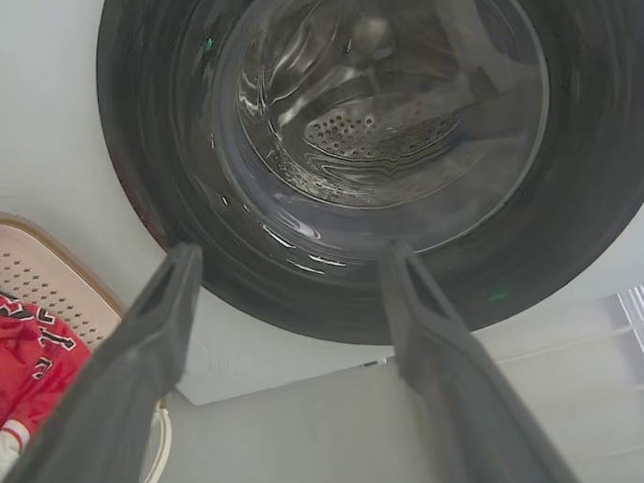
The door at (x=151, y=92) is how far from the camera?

40.6 centimeters.

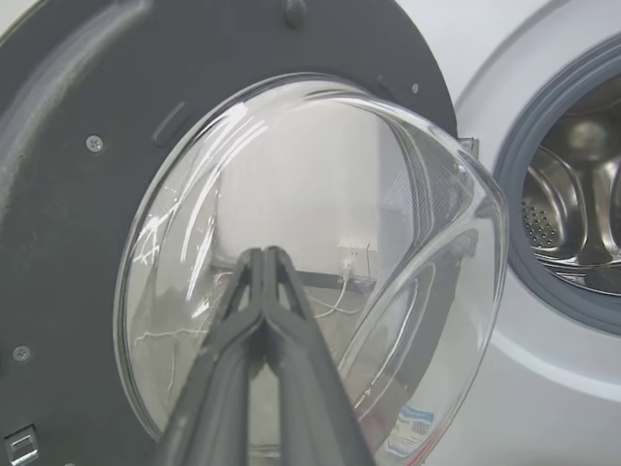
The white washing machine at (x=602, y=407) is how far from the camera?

51.5 centimeters.

